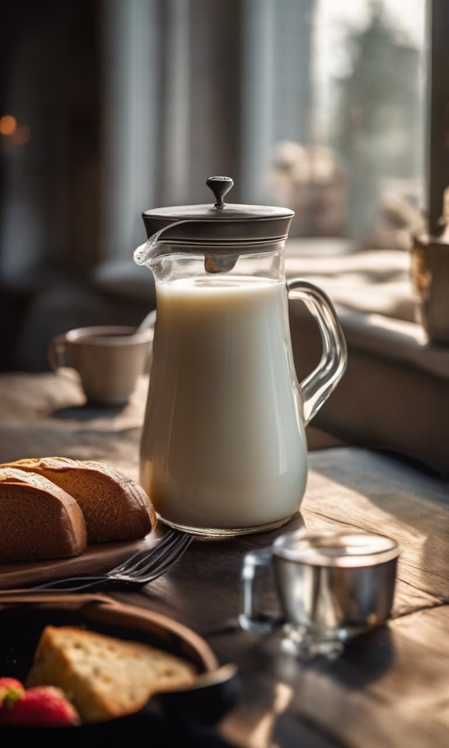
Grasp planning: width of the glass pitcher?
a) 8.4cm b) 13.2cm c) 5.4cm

b) 13.2cm

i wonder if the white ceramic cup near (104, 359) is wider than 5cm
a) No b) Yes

b) Yes

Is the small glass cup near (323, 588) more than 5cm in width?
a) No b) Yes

b) Yes

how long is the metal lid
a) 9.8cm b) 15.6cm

a) 9.8cm

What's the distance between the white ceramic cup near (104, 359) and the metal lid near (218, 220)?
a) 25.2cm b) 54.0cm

b) 54.0cm

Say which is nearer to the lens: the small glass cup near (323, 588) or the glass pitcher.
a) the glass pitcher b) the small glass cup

b) the small glass cup

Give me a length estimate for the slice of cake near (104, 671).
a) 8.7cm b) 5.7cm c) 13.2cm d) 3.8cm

a) 8.7cm

